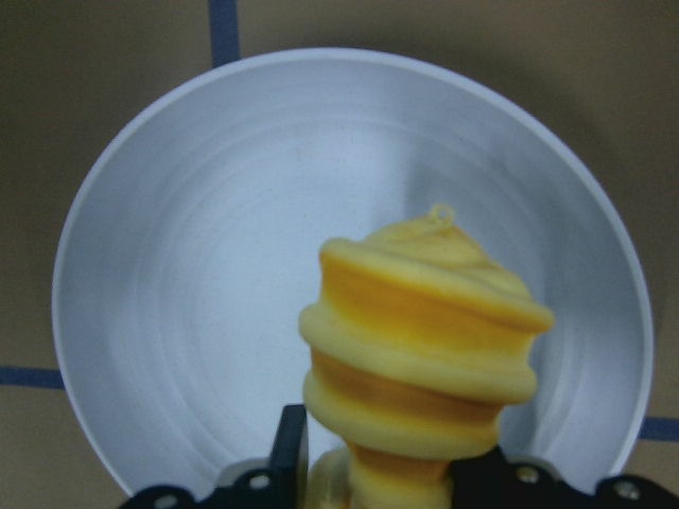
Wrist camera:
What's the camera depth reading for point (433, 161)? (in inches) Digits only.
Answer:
6.5
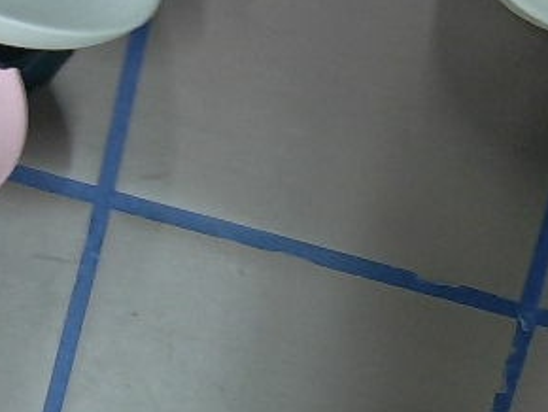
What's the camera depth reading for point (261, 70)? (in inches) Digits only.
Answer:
18.8
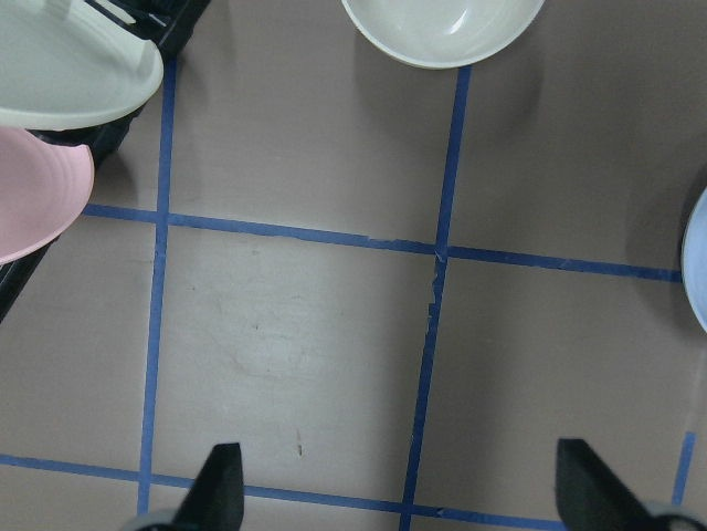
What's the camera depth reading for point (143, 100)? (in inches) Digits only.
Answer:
13.7
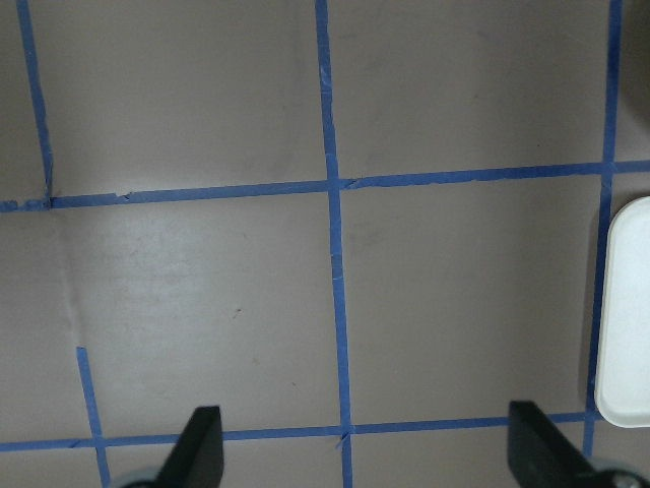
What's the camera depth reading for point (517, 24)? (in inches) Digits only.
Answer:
15.1
